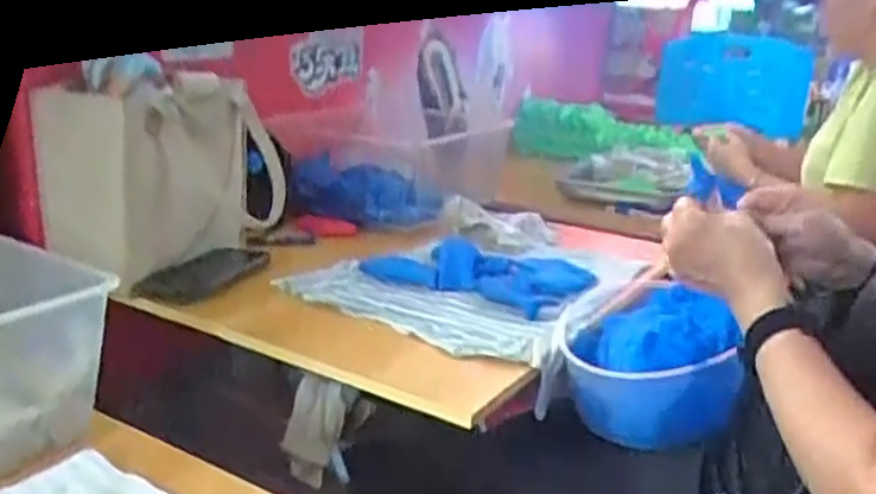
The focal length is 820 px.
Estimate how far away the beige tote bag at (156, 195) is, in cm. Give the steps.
Opposite edges: (38, 181), (286, 181)
Real size ≈ 29.2 cm
Apparent size = 286 - 38 = 248 px
Depth = focal length * real size / apparent size = 820 * 29.2 / 248 = 96.5 cm
